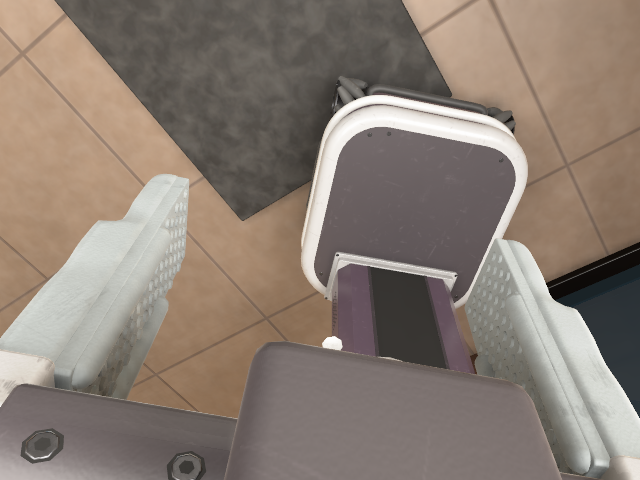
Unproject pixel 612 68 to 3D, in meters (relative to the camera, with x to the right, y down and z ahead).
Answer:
(0.626, -0.367, 1.100)

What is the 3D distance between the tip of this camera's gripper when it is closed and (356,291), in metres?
0.844

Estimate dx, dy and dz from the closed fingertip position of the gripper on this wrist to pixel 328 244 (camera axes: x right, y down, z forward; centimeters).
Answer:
(1.3, 0.7, 91.1)

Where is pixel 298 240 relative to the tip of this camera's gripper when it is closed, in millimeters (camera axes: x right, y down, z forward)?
(-62, -1, 1209)

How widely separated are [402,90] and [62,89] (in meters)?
0.772

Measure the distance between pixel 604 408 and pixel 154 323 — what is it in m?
0.102

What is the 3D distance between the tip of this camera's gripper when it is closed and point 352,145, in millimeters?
812

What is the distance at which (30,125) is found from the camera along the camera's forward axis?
1.229m

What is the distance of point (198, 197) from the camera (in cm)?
131.2

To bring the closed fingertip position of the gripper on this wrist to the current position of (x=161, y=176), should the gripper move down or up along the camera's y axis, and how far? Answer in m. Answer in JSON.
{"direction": "up", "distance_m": 0.020}

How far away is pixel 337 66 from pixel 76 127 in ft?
2.095

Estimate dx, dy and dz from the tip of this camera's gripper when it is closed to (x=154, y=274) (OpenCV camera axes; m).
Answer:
(-0.046, 0.007, -0.030)

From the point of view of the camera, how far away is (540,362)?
0.111 m

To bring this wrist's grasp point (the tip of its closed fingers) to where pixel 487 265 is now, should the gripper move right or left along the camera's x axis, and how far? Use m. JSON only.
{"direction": "right", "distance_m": 0.045}

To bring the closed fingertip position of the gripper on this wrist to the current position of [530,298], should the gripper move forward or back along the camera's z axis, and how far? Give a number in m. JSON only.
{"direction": "back", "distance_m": 0.029}

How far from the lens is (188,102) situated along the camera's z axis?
3.838ft

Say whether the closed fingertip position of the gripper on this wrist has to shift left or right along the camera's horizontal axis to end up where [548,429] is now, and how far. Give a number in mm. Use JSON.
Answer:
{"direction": "right", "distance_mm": 43}

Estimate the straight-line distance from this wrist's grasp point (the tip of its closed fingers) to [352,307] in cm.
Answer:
80.5

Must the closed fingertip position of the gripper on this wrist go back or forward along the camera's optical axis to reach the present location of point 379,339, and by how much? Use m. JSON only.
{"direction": "forward", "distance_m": 0.735}

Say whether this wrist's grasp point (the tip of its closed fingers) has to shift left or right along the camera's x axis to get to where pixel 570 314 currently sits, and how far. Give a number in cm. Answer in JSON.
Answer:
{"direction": "right", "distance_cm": 5.6}
